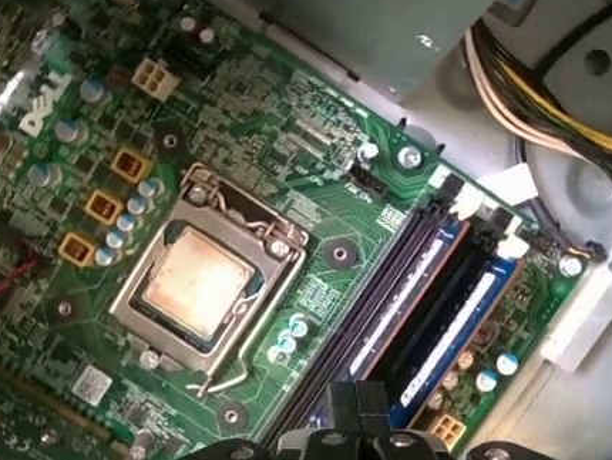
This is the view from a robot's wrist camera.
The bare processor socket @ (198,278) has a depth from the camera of 8 in.
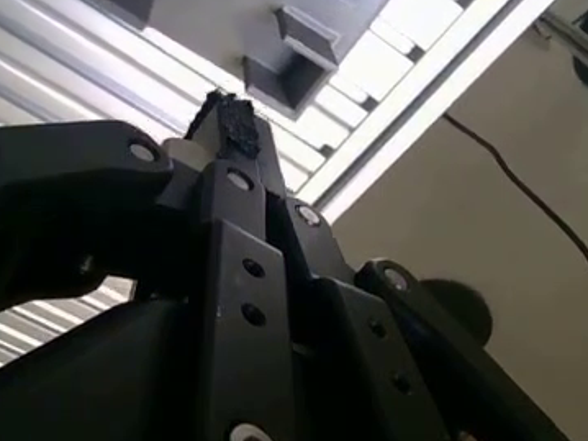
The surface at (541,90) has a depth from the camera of 51 in.
